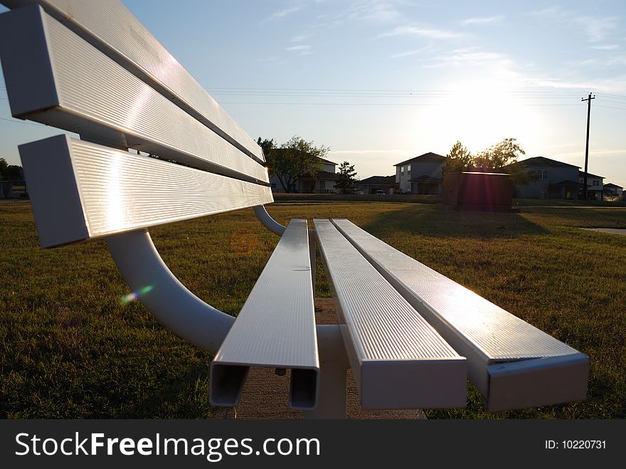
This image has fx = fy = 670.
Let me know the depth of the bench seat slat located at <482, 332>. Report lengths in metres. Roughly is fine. 1.4 m
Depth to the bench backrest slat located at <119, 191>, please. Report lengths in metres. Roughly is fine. 1.5 m
